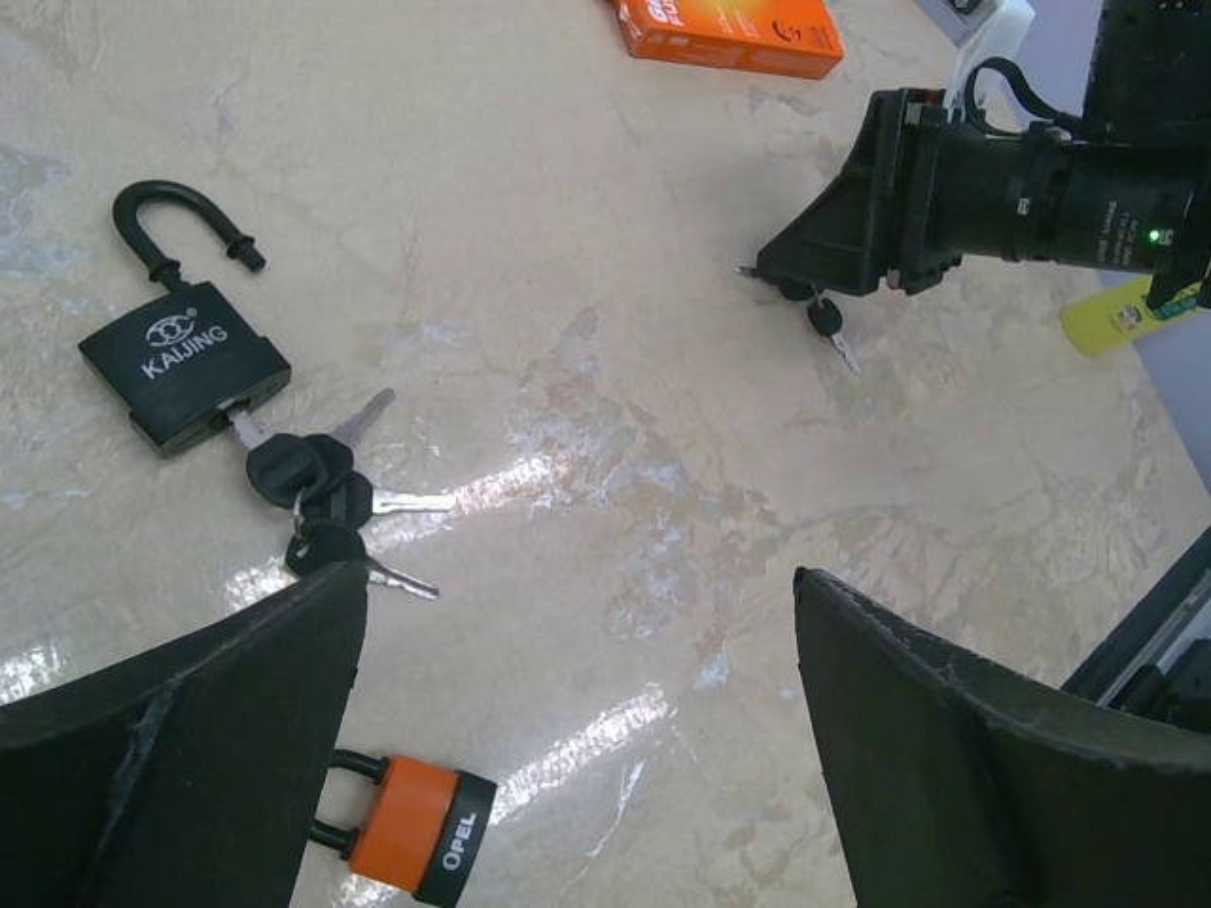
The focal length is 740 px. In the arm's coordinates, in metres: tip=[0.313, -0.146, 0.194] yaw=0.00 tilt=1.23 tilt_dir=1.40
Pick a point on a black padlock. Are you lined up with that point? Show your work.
Black padlock: at (182, 358)
Where the gripper would land if lowered vertically: (403, 655)
Error right in the image: about -0.096 m
Error up in the image: about 0.100 m
Image right, in the arm's axes = (cos(yaw), sin(yaw)) = (cos(0.00), sin(0.00)) = (1.000, 0.000)
Image up, in the arm's axes = (-sin(yaw), cos(yaw)) = (0.000, 1.000)
Move = error right * image right + error up * image up = -0.096 * (1.000, 0.000) + 0.100 * (0.000, 1.000) = (-0.096, 0.100) m
New position = tip + move = (0.313, -0.146) + (-0.096, 0.100) = (0.217, -0.046) m
Distance to move = sqrt((-0.096)^2 + 0.100^2) = 0.139 m
Lined up (within 0.02 m)? 0.139 >= 0.02, so no
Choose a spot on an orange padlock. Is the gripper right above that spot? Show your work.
Orange padlock: at (419, 840)
Where the gripper would land if lowered vertically: (403, 655)
Error right in the image: about 0.007 m
Error up in the image: about -0.067 m
Image right, in the arm's axes = (cos(yaw), sin(yaw)) = (cos(0.00), sin(0.00)) = (1.000, 0.000)
Image up, in the arm's axes = (-sin(yaw), cos(yaw)) = (0.000, 1.000)
Move = error right * image right + error up * image up = 0.007 * (1.000, 0.000) + (-0.067) * (0.000, 1.000) = (0.007, -0.067) m
New position = tip + move = (0.313, -0.146) + (0.007, -0.067) = (0.320, -0.213) m
Distance to move = sqrt(0.007^2 + (-0.067)^2) = 0.067 m
Lined up (within 0.02 m)? 0.067 >= 0.02, so no
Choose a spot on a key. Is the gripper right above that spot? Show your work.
Key: at (322, 543)
Where the gripper would land if lowered vertically: (403, 655)
Error right in the image: about -0.038 m
Error up in the image: about 0.041 m
Image right, in the arm's axes = (cos(yaw), sin(yaw)) = (cos(0.00), sin(0.00)) = (1.000, 0.000)
Image up, in the arm's axes = (-sin(yaw), cos(yaw)) = (0.000, 1.000)
Move = error right * image right + error up * image up = -0.038 * (1.000, 0.000) + 0.041 * (0.000, 1.000) = (-0.038, 0.041) m
New position = tip + move = (0.313, -0.146) + (-0.038, 0.041) = (0.275, -0.105) m
Distance to move = sqrt((-0.038)^2 + 0.041^2) = 0.056 m
Lined up (within 0.02 m)? 0.056 >= 0.02, so no
